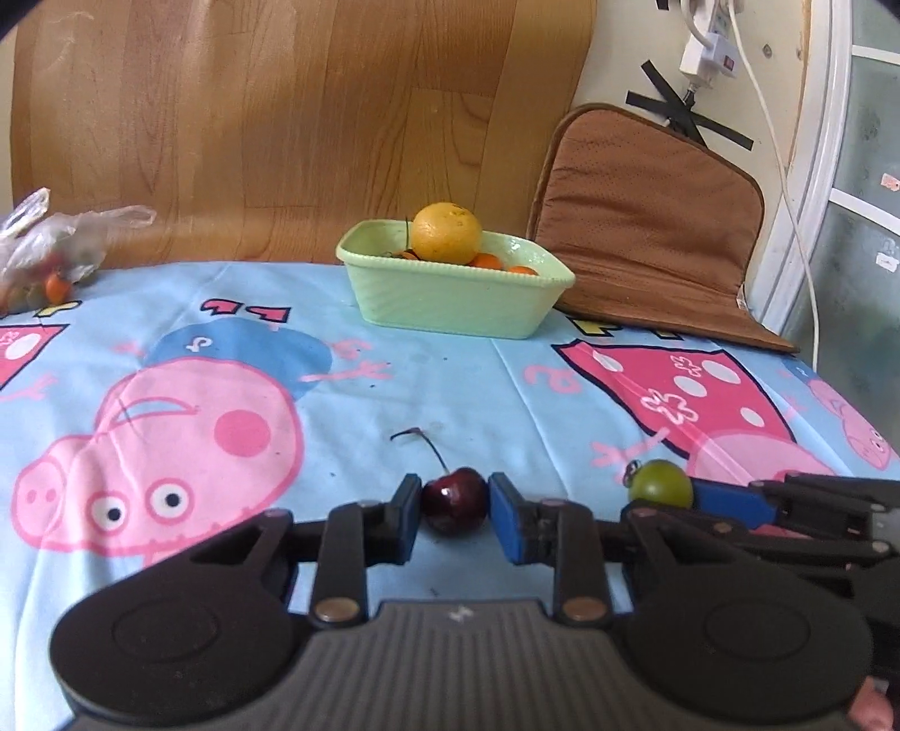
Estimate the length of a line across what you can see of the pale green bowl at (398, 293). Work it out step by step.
Real size ≈ 15.1 cm
Edge pixels: (346, 267), (561, 295)
Apparent size = √((561 − 346)² + (295 − 267)²) = 217 px
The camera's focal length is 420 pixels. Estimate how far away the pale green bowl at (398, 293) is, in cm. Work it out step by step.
Distance from the camera = focal length × real size ÷ apparent size = 420 × 15.1 ÷ 217 = 29.2 cm
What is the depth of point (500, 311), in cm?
29.1
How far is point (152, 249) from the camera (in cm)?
37.2
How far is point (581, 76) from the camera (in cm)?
37.4
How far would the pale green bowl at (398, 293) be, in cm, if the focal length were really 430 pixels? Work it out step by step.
Distance from the camera = focal length × real size ÷ apparent size = 430 × 15.1 ÷ 217 = 29.9 cm
